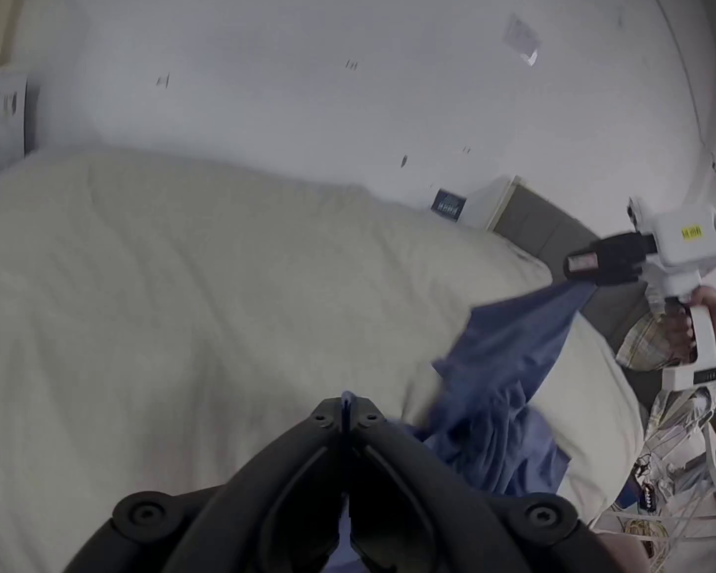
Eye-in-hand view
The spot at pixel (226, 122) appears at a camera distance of 80.6 cm.
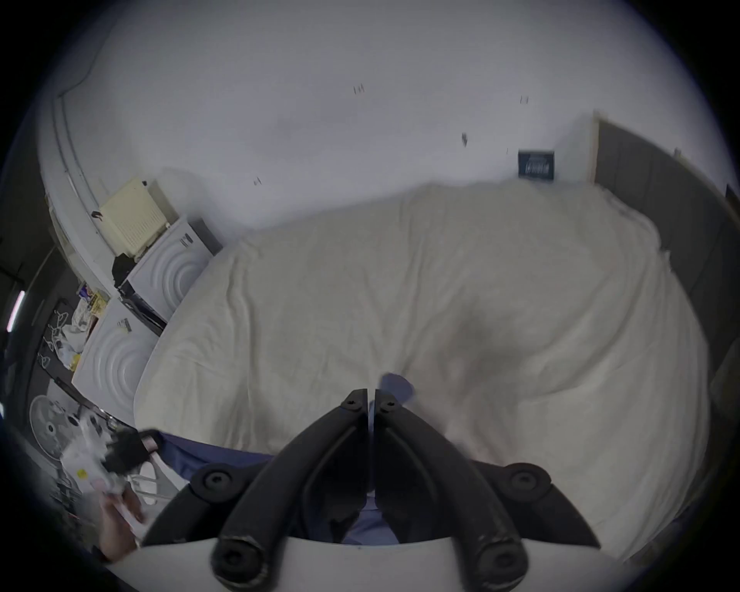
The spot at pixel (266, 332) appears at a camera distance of 51.7 cm.
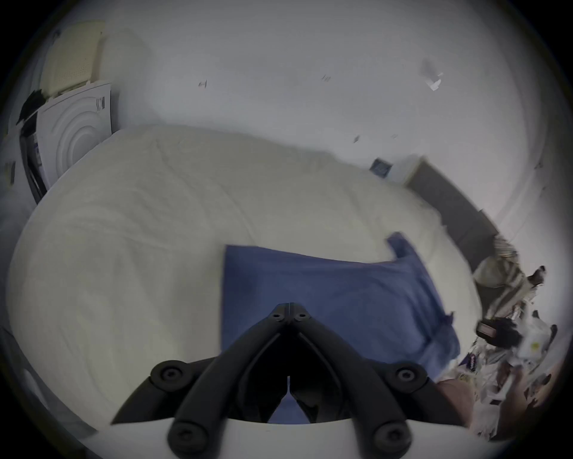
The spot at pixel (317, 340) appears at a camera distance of 6.7 cm.
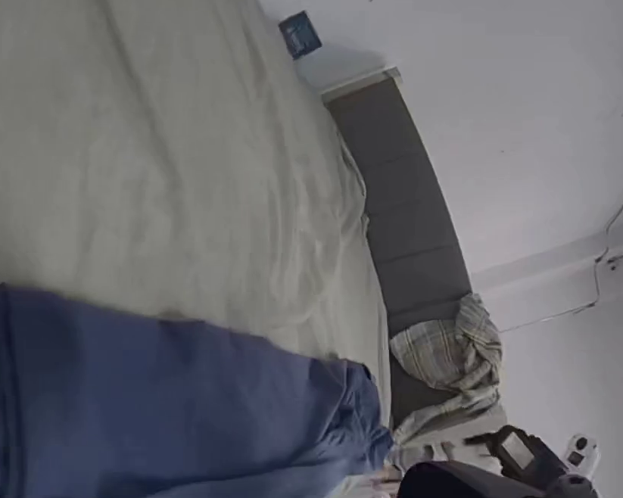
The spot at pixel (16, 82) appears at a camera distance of 15.8 cm.
